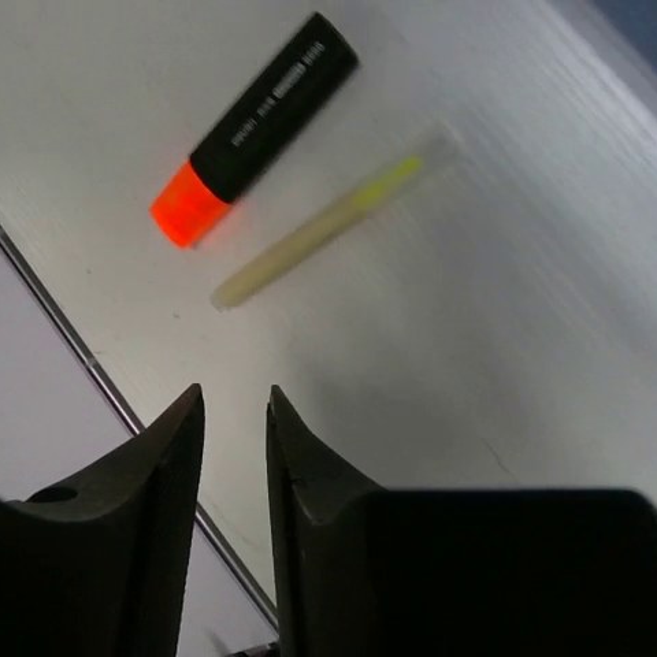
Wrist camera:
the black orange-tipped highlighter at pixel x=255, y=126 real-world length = 105 millimeters
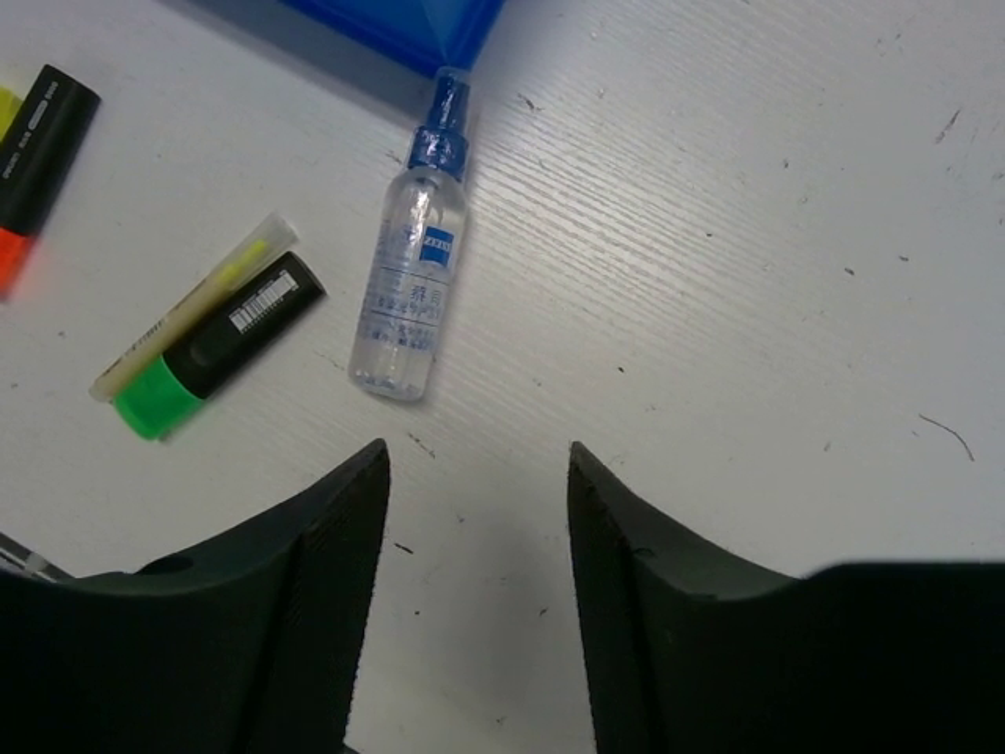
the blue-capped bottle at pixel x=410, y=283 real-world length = 133 millimeters
